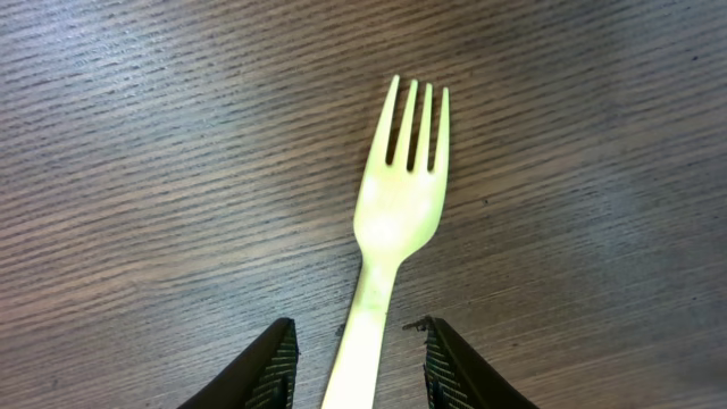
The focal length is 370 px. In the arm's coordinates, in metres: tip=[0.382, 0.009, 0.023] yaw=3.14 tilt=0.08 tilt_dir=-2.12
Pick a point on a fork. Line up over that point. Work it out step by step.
Fork: at (398, 215)
Going straight down, the gripper lands at: (357, 267)
Offset right in the image ≈ 0.012 m
Offset up in the image ≈ 0.021 m
Image right, in the arm's axes = (cos(yaw), sin(yaw)) = (cos(3.14), sin(3.14)) = (-1.000, 0.002)
Image up, in the arm's axes = (-sin(yaw), cos(yaw)) = (-0.002, -1.000)
Move = offset right * image right + offset up * image up = 0.012 * (-1.000, 0.002) + 0.021 * (-0.002, -1.000) = (-0.012, -0.021) m
Target = tip + move = (0.382, 0.009) + (-0.012, -0.021) = (0.370, -0.012) m
Distance to move = sqrt((-0.012)^2 + (-0.021)^2) = 0.024 m
Lined up before the move (within 0.02 m)? 0.024 >= 0.02, so no
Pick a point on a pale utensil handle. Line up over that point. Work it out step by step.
Pale utensil handle: at (352, 384)
Going straight down, the gripper lands at: (357, 267)
Offset right in the image ≈ -0.002 m
Offset up in the image ≈ -0.050 m
Image right, in the arm's axes = (cos(yaw), sin(yaw)) = (cos(3.14), sin(3.14)) = (-1.000, 0.002)
Image up, in the arm's axes = (-sin(yaw), cos(yaw)) = (-0.002, -1.000)
Move = offset right * image right + offset up * image up = -0.002 * (-1.000, 0.002) + (-0.050) * (-0.002, -1.000) = (0.002, 0.050) m
Target = tip + move = (0.382, 0.009) + (0.002, 0.050) = (0.384, 0.059) m
Distance to move = sqrt(0.002^2 + 0.050^2) = 0.050 m
Lined up before the move (within 0.02 m)? 0.050 >= 0.02, so no
